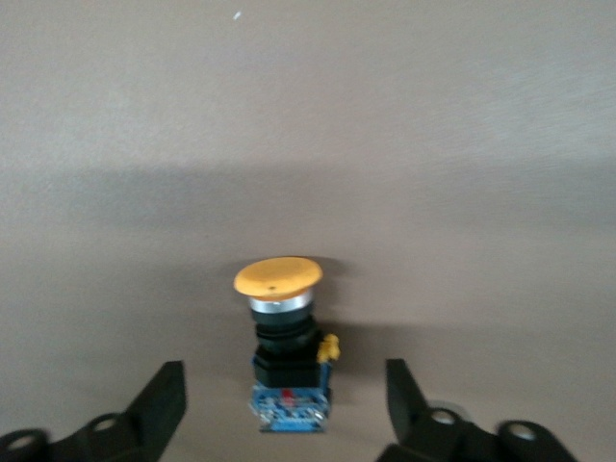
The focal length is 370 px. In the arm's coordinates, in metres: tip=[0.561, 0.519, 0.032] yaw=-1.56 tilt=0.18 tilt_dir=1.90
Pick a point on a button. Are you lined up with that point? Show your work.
Button: at (279, 347)
Spot straight below the gripper: (286, 365)
Error right in the picture ≈ -0.003 m
Error up in the picture ≈ 0.007 m
Picture right, in the arm's axes = (cos(yaw), sin(yaw)) = (cos(-1.56), sin(-1.56)) = (0.011, -1.000)
Picture up, in the arm's axes = (-sin(yaw), cos(yaw)) = (1.000, 0.011)
Move = error right × picture right + error up × picture up = -0.003 × (0.011, -1.000) + 0.007 × (1.000, 0.011) = (0.007, 0.003) m
New position = tip + move = (0.561, 0.519) + (0.007, 0.003) = (0.568, 0.522) m
Distance to move = √(0.007² + 0.003²) = 0.008 m
Lined up (within 0.02 m)? 0.008 < 0.02, so yes
